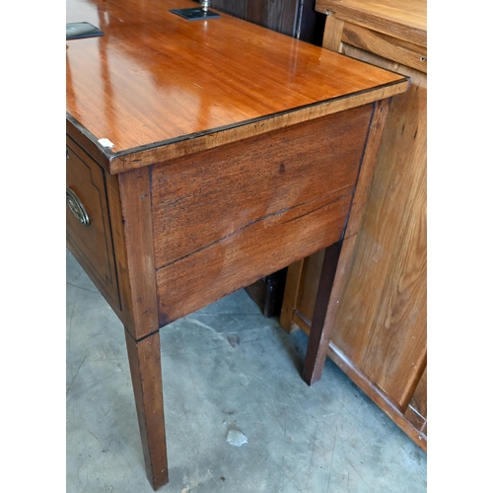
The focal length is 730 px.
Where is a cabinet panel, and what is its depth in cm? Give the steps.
Location: (98, 220)
Opposite edges: (68, 137), (113, 303)
Size in the image = sqrt((113 - 68)^2 + (303 - 137)^2) = 172 px
Real size: about 31.8 cm
Distance = focal length * real size / size in the image = 730 * 31.8 / 172 = 135.0 cm
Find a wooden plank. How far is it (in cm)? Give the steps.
Location: (392, 260)
Opposite edges: (381, 385), (413, 86)
Size in the image = sqrt((413 - 381)^2 + (385 - 86)^2) = 301 px
Real size: about 70.2 cm
Distance = focal length * real size / size in the image = 730 * 70.2 / 301 = 170.3 cm
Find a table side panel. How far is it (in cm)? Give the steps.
Location: (251, 207)
Opposite edges: (157, 272), (372, 112)
Size in the image = sqrt((372 - 157)^2 + (272 - 112)^2) = 268 px
Real size: about 51.4 cm
Distance = focal length * real size / size in the image = 730 * 51.4 / 268 = 140.0 cm
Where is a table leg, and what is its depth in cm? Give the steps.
Location: (149, 404)
Opposite edges: (141, 339), (157, 487)
Size in the image = sqrt((157 - 141)^2 + (487 - 339)^2) = 149 px
Real size: about 31.1 cm
Distance = focal length * real size / size in the image = 730 * 31.1 / 149 = 152.4 cm
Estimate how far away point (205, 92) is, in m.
1.340
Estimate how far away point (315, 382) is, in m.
2.014
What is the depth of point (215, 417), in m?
1.903
